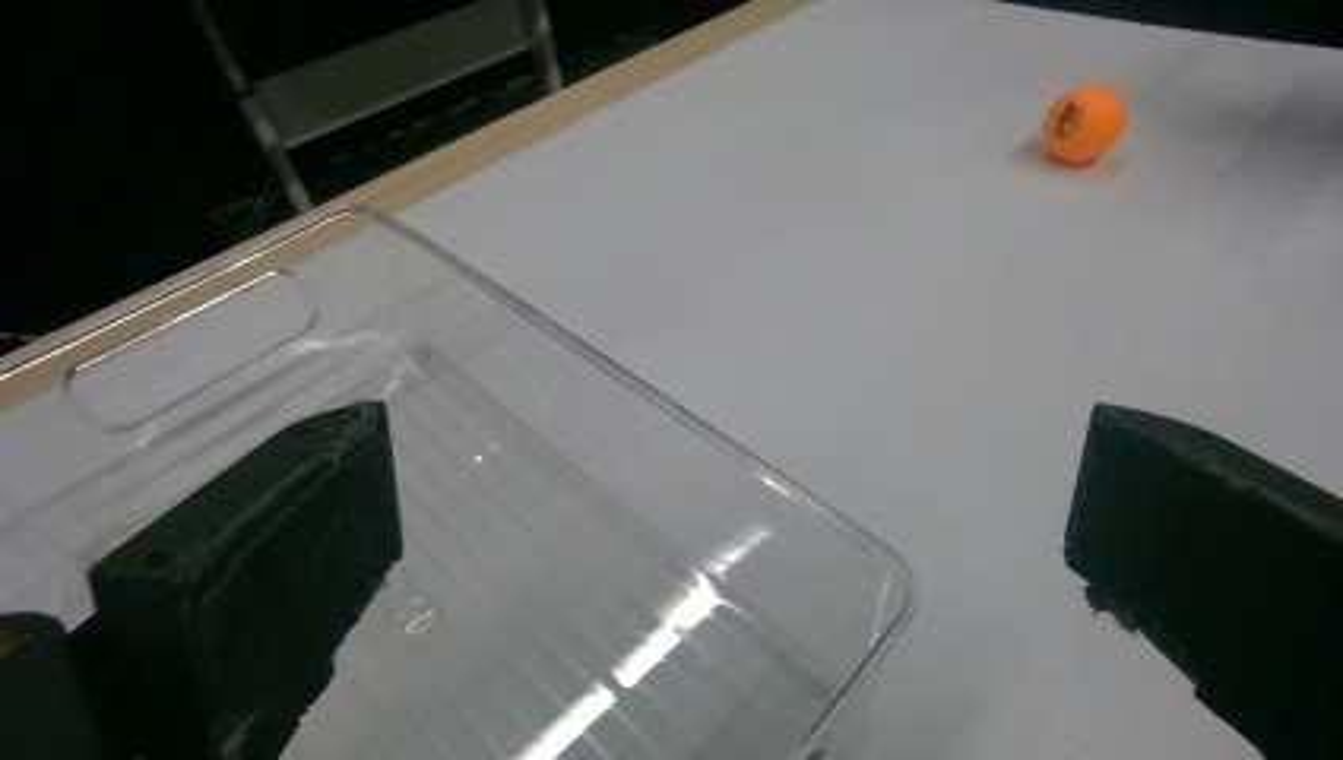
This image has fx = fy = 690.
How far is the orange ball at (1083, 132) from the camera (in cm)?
36.3
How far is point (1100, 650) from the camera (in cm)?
20.1
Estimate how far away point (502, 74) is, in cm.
203.9
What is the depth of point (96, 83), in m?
1.11
